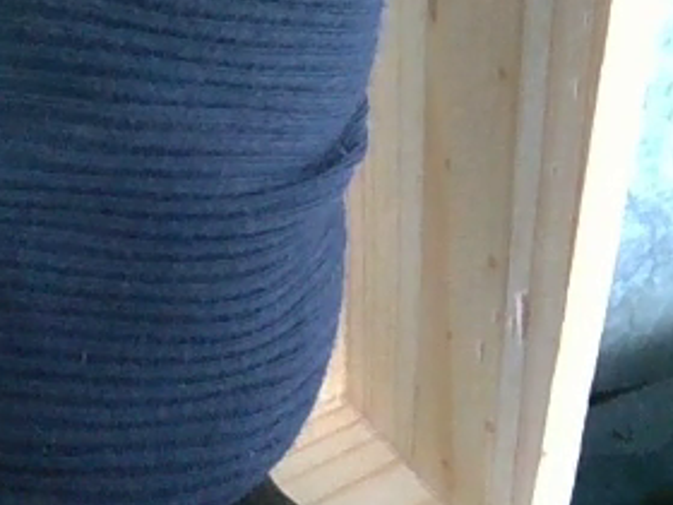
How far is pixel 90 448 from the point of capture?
0.292ft

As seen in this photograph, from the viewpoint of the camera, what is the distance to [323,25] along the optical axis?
0.287 ft

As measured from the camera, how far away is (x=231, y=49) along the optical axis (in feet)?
0.273

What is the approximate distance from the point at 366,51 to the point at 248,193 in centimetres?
1.7

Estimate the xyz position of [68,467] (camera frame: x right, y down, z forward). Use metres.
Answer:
(-0.024, 0.019, 0.089)

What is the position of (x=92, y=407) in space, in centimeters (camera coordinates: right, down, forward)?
(-2.1, 1.3, 8.8)

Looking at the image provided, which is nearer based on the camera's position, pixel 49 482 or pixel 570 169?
pixel 49 482

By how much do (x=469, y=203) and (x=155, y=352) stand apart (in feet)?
0.160

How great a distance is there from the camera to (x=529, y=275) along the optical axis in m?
0.120

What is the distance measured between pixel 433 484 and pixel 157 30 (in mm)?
96

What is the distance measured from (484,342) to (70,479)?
59mm

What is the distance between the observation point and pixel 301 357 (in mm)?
99

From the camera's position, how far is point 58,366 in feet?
0.282

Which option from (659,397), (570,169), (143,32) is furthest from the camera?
(659,397)

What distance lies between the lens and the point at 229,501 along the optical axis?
97 millimetres

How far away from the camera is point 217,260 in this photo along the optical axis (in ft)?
0.290

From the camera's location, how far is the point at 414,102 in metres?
0.127

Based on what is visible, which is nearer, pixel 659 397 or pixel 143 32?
pixel 143 32

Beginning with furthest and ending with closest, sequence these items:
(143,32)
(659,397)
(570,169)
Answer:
(659,397) → (570,169) → (143,32)

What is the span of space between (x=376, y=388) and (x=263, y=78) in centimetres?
8.4

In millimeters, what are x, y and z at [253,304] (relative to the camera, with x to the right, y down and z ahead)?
(-8, 5, 92)

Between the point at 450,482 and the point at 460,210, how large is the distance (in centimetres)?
4.5
